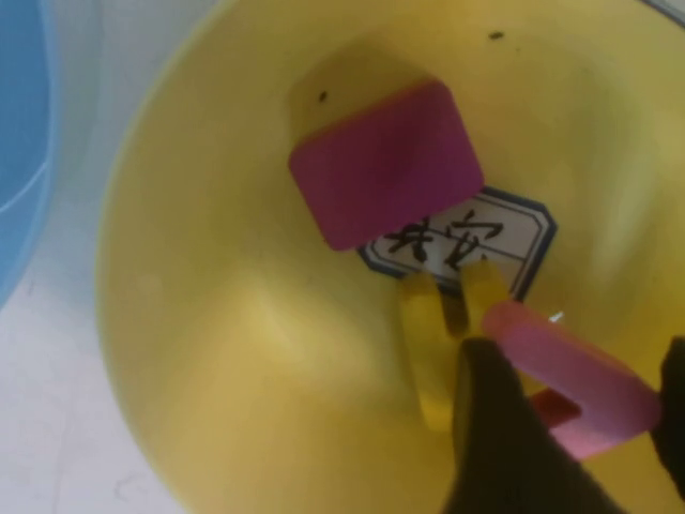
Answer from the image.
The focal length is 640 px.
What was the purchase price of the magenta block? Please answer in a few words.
Cannot be determined from the photo
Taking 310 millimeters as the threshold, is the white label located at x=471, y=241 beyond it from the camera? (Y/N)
N.
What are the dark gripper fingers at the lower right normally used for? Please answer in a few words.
Grasping and holding objects
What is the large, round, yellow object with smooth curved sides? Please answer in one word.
Bowl
